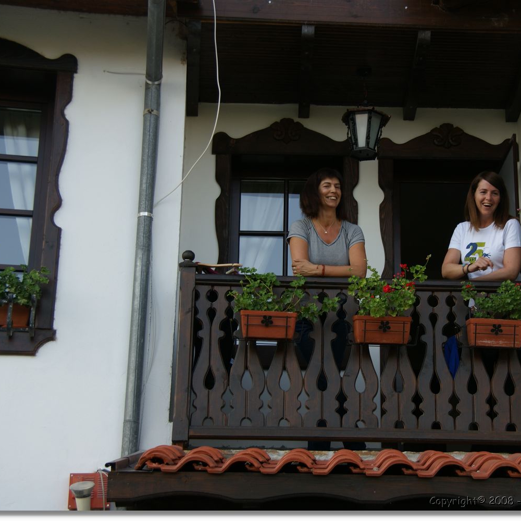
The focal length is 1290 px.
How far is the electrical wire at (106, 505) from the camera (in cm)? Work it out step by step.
Opposite edges: (101, 468), (107, 510)
Physical span ≈ 19.9 cm
Span in pixels = √((107 - 101)² + (510 - 468)²) = 42 px
Depth = focal length × physical span / span in pixels = 1290 × 19.9 / 42 = 611.2 cm
